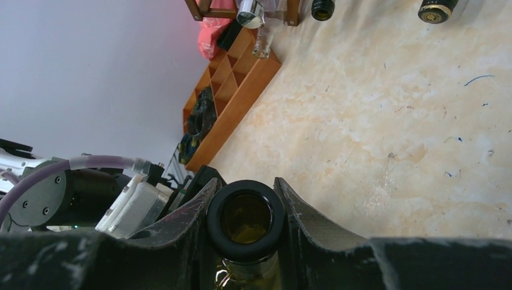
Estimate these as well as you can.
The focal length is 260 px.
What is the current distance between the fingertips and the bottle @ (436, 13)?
25.5cm.

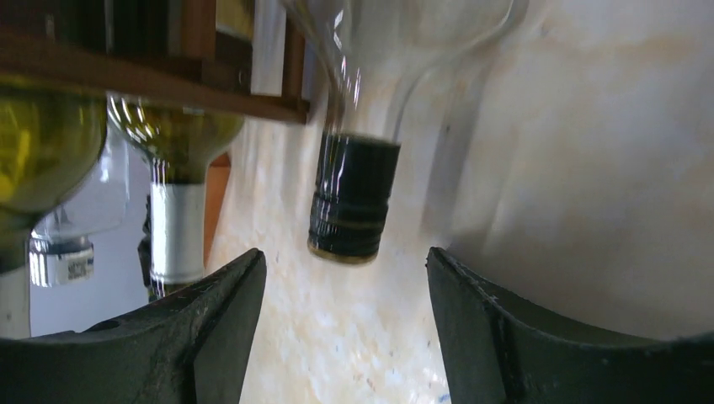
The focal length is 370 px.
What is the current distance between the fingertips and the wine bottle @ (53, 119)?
10.8cm.

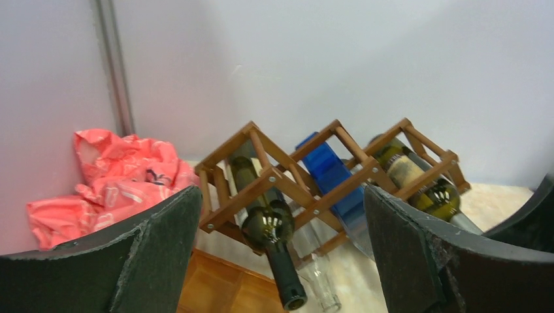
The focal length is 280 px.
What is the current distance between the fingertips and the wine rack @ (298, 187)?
24.6cm.

